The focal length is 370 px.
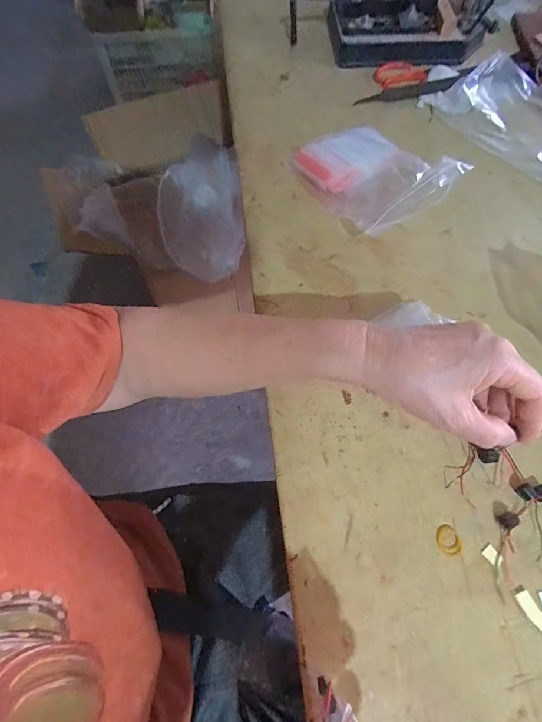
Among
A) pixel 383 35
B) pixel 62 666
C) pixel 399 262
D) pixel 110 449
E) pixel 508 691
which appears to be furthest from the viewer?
pixel 110 449

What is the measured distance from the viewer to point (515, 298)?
1.303 feet

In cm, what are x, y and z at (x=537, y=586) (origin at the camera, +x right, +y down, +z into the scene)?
(19.7, 16.7, 27.7)

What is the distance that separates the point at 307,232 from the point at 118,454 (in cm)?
89.8

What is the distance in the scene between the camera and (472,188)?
477mm

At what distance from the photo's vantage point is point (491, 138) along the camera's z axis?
52.3cm

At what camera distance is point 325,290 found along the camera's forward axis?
15.95 inches

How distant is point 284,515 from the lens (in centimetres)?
30.0

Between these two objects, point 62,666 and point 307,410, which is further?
point 307,410

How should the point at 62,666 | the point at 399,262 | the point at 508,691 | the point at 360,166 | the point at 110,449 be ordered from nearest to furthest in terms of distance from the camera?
1. the point at 62,666
2. the point at 508,691
3. the point at 399,262
4. the point at 360,166
5. the point at 110,449

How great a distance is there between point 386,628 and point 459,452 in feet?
0.485

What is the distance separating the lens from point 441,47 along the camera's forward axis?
0.607 metres

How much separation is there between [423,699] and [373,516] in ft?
0.375

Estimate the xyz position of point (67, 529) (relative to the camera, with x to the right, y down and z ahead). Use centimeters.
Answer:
(-14.2, 11.7, 26.1)

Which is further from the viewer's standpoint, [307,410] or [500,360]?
[307,410]

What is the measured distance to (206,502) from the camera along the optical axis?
48.9 cm

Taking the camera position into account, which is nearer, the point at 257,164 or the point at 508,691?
the point at 508,691

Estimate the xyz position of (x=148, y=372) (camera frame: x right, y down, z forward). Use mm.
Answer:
(-102, 10, 312)

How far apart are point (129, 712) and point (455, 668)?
0.230 m

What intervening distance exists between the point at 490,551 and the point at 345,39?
0.736 m

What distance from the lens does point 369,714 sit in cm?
24.7

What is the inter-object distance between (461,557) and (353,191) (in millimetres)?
412

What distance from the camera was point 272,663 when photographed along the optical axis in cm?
44.5
